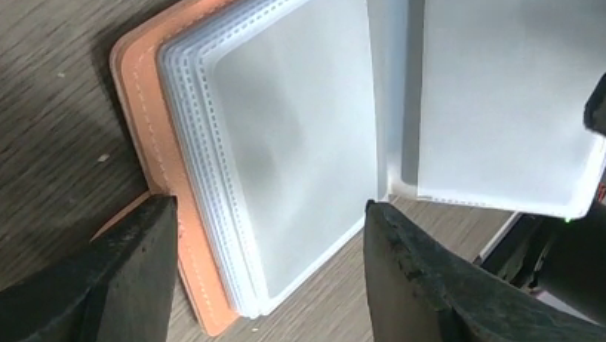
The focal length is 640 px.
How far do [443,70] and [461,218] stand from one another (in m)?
0.143

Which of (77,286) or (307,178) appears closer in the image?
(77,286)

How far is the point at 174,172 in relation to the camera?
0.145 m

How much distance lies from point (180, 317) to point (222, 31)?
0.089 m

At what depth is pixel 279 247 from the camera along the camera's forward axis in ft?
0.582

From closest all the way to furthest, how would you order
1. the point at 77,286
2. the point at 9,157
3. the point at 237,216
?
the point at 77,286
the point at 9,157
the point at 237,216

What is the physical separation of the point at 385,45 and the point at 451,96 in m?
0.025

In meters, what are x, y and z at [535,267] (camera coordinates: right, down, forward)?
(0.133, 0.054, 0.376)

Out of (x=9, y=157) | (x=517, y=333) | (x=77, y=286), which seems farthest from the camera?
(x=9, y=157)

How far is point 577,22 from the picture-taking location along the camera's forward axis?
6.10 inches

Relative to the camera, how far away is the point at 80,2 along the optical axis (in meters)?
0.112

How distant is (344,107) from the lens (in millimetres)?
168

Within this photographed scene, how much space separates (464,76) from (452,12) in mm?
19

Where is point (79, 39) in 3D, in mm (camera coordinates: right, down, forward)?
(-42, -24, 116)

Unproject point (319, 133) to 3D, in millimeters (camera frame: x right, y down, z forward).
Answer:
(4, -10, 165)

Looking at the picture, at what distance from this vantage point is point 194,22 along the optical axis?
5.03 inches

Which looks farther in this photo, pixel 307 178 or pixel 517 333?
pixel 307 178

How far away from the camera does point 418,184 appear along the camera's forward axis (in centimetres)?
20.1

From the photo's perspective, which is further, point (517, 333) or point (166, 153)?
point (166, 153)

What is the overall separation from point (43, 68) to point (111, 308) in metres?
0.049

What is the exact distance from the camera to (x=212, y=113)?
0.443 ft

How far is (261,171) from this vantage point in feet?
0.511

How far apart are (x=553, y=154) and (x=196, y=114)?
104 mm
